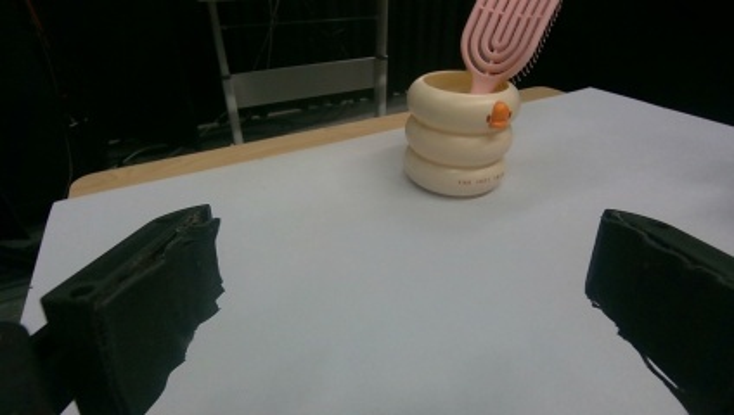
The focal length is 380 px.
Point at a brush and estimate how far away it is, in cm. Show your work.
Pixel: (506, 35)
Endpoints: (461, 45), (539, 45)
Span in pixels = 539 − 461 = 78 px
Actual span ≈ 6.7 cm
Depth = focal length × actual span ÷ span in pixels = 380 × 6.7 ÷ 78 = 32.6 cm
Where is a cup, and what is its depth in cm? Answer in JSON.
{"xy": [461, 134], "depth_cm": 32.6}
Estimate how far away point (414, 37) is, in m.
2.285
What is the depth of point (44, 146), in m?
1.139
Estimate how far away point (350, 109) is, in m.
2.294
